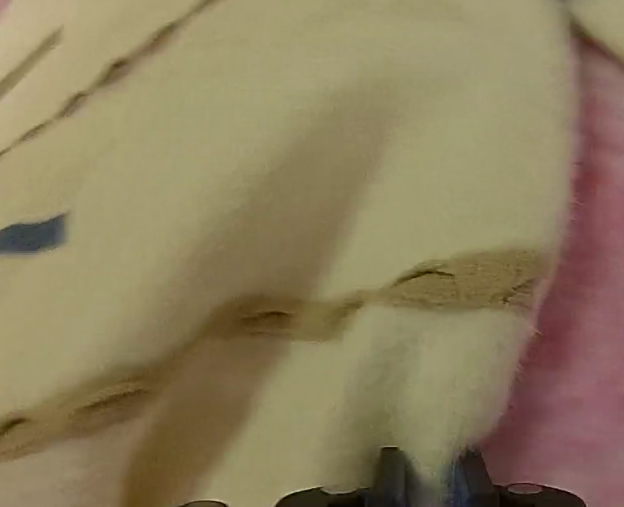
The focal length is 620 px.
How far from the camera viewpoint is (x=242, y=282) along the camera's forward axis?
17.2cm

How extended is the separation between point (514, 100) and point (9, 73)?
1.383 ft

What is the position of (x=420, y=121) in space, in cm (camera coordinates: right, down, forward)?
(2.9, -3.6, 16.7)

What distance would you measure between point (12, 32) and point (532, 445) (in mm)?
516

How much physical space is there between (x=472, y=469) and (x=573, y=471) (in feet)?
0.150

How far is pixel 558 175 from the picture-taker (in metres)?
0.145

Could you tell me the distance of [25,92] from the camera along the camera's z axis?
40.4 cm

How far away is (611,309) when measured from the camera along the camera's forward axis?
148 mm

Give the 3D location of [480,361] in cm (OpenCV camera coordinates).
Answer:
(3.6, 2.3, 12.9)

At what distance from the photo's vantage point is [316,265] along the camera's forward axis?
0.555ft

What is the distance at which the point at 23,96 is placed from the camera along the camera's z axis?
40.4cm

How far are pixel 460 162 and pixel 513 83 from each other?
2.8 centimetres

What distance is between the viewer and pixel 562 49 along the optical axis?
0.166 m

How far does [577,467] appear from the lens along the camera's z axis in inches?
5.38

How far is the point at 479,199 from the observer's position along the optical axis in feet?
0.485

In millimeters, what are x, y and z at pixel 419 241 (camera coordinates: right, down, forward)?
(26, -3, 151)

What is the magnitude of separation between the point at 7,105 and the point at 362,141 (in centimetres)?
35.6

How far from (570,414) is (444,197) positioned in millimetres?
63
